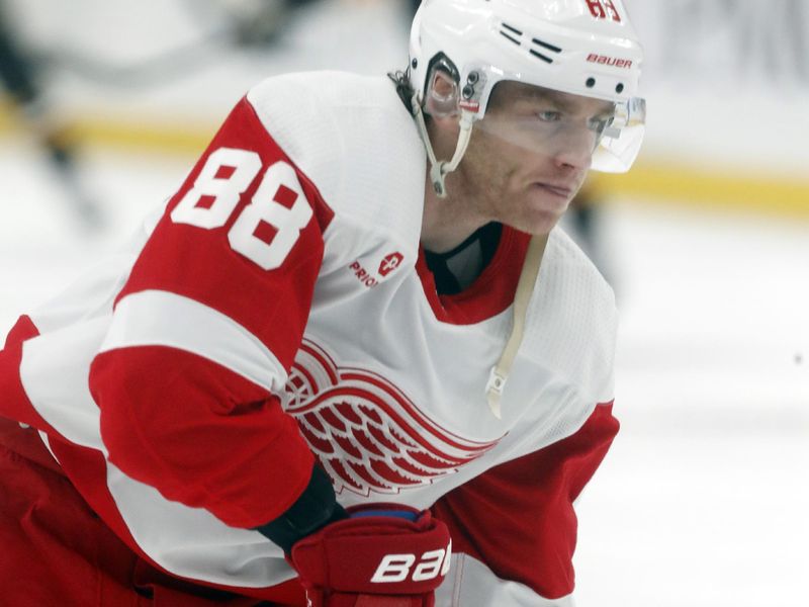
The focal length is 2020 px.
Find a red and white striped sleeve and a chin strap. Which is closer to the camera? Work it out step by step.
Red and white striped sleeve: at (217, 333), depth ≈ 205.8 cm
Chin strap: at (517, 325), depth ≈ 234.7 cm
Compare the depths: 205.8 < 234.7
Closer to the camera: red and white striped sleeve
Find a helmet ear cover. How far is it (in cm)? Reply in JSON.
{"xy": [442, 88], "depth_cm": 232.6}
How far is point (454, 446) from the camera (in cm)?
239.4
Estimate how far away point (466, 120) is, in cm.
229.4
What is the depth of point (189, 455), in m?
2.062
